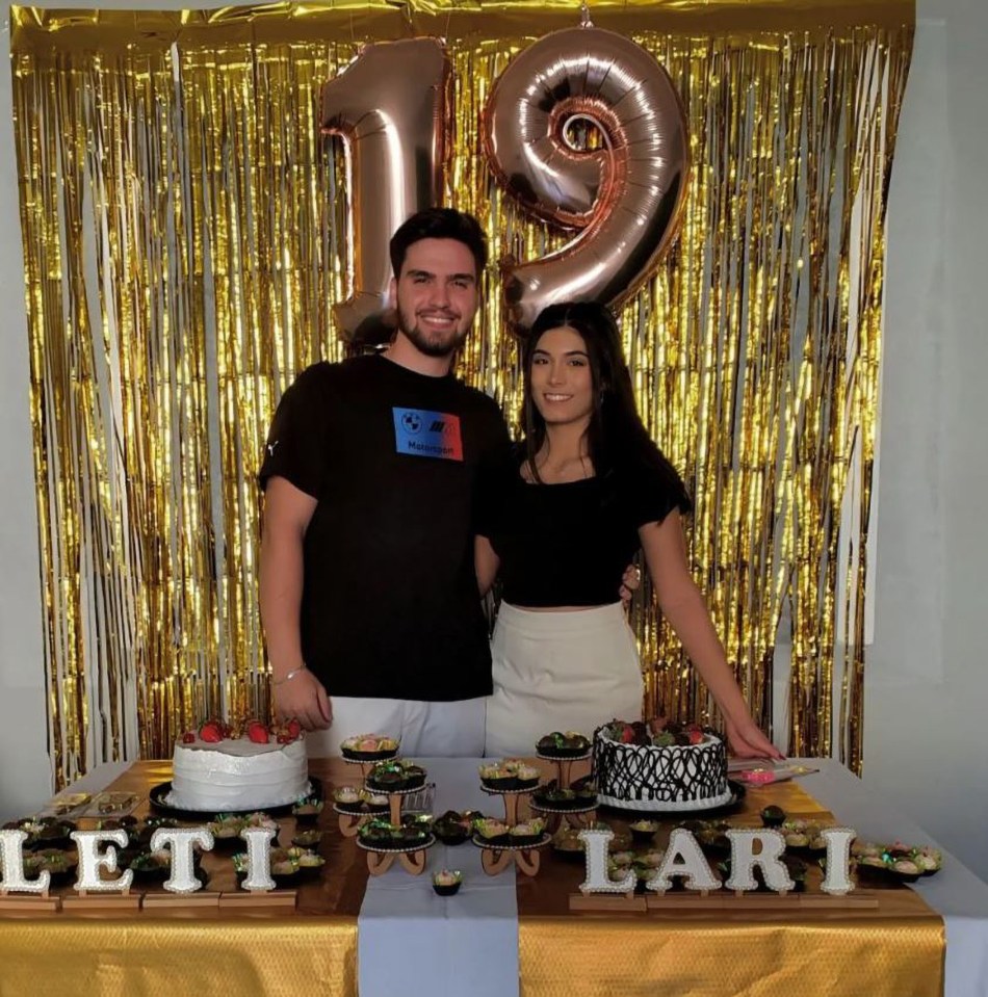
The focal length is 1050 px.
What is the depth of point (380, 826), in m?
1.109
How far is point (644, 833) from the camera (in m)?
1.187
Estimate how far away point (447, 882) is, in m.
1.047
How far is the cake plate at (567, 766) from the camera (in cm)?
132.6
